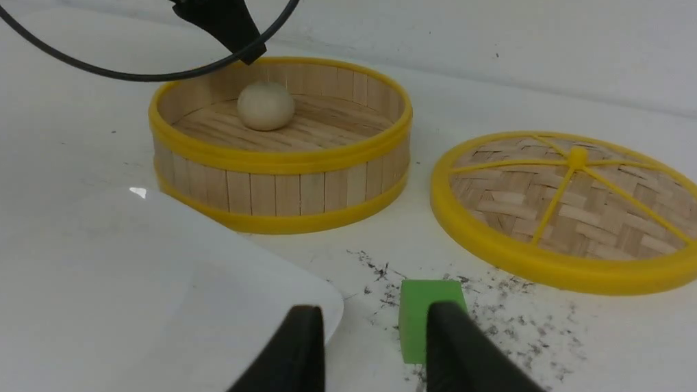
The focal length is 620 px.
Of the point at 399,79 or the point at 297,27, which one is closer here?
the point at 399,79

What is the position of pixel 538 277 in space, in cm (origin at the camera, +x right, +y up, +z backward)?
(12.8, -5.5, -42.1)

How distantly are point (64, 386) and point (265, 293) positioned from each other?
0.124 metres

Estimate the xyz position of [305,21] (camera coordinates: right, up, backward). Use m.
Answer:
(-0.058, 0.235, -0.833)

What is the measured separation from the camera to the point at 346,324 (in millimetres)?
385

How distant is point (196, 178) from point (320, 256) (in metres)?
0.110

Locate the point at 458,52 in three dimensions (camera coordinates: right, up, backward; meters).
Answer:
(0.134, 0.176, -0.758)

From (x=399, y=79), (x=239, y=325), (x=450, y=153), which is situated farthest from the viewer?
(x=399, y=79)

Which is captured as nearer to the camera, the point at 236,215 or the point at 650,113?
the point at 236,215

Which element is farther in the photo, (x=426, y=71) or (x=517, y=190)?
(x=426, y=71)

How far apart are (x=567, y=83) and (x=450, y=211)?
335 mm

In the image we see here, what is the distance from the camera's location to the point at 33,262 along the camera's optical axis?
42.6 cm

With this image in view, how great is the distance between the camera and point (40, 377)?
34.1 centimetres

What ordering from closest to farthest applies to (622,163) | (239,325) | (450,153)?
1. (239,325)
2. (622,163)
3. (450,153)

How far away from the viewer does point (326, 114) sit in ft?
1.935

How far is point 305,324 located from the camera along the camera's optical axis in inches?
4.11

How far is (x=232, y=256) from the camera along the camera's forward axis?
0.424 metres

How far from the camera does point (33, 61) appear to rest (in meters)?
0.781

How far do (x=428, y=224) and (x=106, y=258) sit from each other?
0.238 metres

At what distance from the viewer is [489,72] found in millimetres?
753

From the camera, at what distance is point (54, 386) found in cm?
33.6

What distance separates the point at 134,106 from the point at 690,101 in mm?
596

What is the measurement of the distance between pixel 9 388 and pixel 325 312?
0.174 meters
